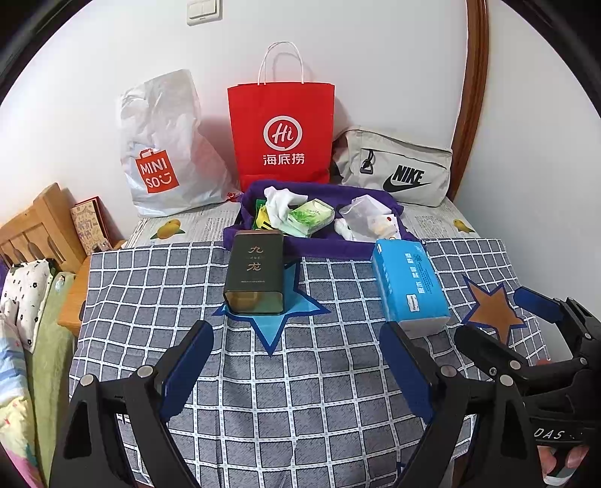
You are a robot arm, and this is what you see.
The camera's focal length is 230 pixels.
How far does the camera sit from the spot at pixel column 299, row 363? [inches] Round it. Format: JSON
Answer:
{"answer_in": 11}
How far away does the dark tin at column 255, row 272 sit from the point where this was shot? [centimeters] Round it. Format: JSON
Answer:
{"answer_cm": 31}
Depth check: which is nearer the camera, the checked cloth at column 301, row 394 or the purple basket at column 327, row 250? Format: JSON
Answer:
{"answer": "checked cloth"}
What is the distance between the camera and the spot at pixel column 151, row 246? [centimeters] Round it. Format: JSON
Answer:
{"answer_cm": 39}
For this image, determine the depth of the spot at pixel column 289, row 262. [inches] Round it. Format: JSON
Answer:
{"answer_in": 16}
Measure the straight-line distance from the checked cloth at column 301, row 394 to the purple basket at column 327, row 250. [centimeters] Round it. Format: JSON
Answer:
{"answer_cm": 24}
